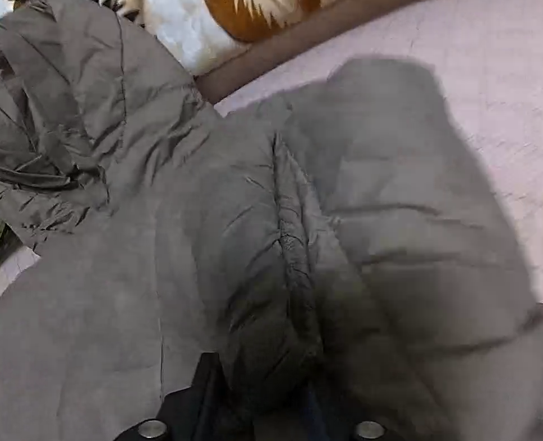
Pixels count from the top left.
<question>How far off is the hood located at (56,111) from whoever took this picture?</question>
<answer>Approximately 27.9 centimeters.</answer>
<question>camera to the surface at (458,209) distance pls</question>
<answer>Its depth is about 11.2 centimeters.</answer>
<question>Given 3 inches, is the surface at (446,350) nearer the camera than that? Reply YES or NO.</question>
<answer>NO</answer>
